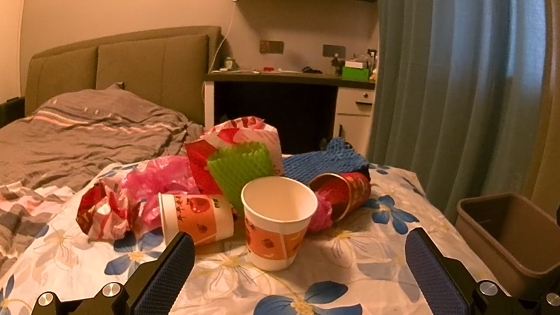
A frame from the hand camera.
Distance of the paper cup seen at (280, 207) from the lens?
0.271 metres
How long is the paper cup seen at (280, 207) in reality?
0.094 metres
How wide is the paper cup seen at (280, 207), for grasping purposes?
0.060 metres
